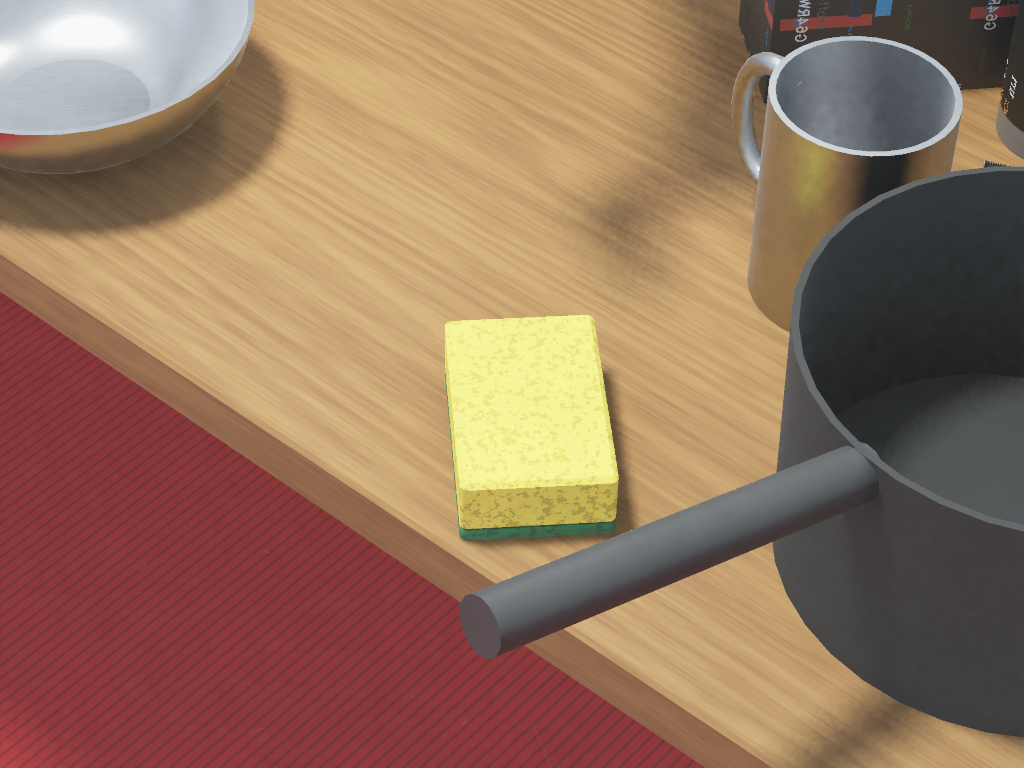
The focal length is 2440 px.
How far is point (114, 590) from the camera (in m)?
1.784
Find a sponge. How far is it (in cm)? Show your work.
Location: (529, 428)
Endpoints: (450, 434), (609, 419)
Apparent size = √((609 - 450)² + (434 - 419)²) = 160 px
True size ≈ 6.5 cm
Distance from the camera = focal length × true size / apparent size = 2440 × 6.5 / 160 = 99.1 cm
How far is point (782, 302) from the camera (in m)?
1.064
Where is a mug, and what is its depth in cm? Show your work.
Location: (824, 177)
Endpoints: (757, 190), (950, 171)
Apparent size = √((950 - 757)² + (190 - 171)²) = 194 px
True size ≈ 8.2 cm
Distance from the camera = focal length × true size / apparent size = 2440 × 8.2 / 194 = 103.1 cm
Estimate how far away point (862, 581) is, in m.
0.902
